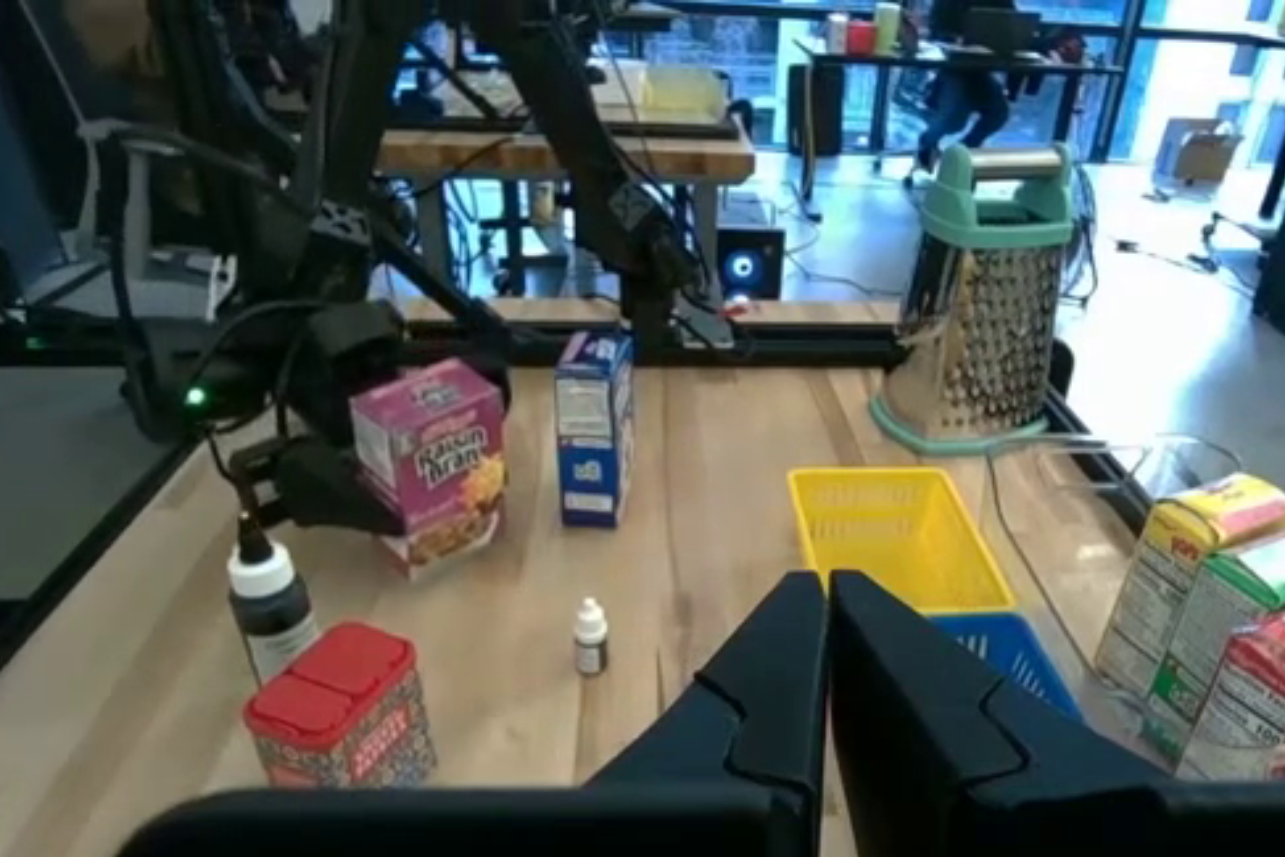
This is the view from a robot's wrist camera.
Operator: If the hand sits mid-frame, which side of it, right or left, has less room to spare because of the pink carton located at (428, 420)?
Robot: Left.
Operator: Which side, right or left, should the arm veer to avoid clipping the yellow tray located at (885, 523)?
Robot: Left.
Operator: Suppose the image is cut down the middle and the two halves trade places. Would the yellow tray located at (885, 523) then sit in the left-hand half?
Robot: Yes.
